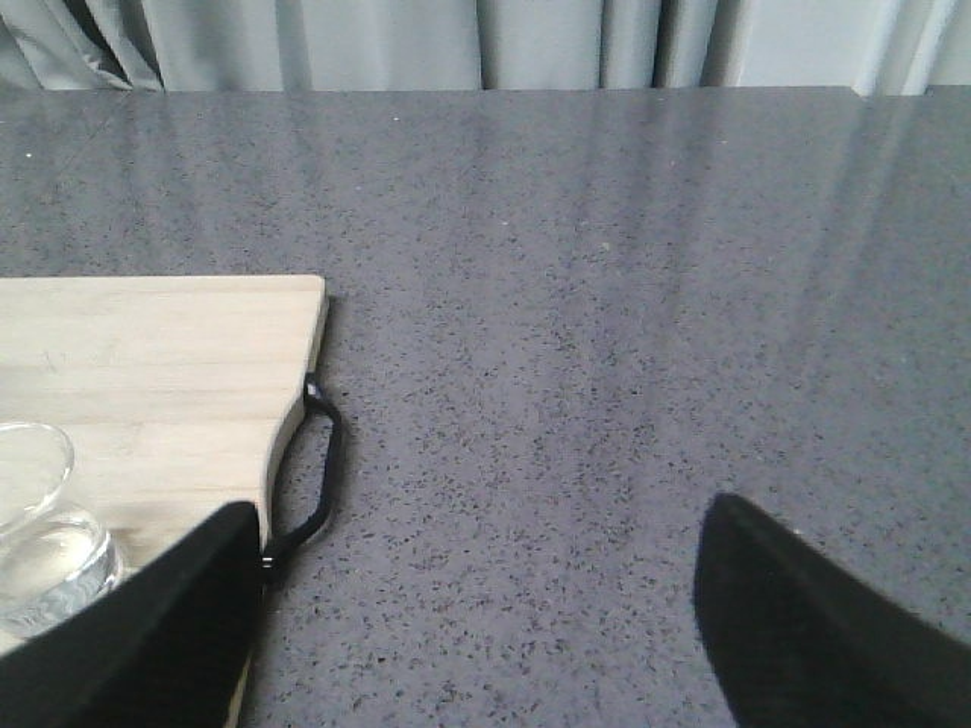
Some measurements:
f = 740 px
What direction, left or right, puts the gripper in line with the black handle?
[A] left
[B] right
[A]
Would the hand remain short of the black handle following a 20cm forward move along its axis?
[A] No
[B] Yes
[A]
